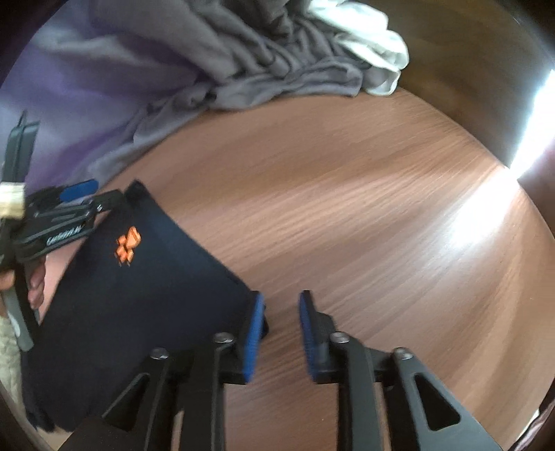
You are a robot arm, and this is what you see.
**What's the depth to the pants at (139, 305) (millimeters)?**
150 mm.

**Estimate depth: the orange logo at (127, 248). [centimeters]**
18.2 cm.

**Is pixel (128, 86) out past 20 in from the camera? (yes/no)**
No.

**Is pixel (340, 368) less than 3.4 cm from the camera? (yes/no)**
No.

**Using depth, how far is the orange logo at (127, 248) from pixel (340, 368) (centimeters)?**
22.0 cm.

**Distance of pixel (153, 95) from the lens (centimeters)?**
24.2 cm.

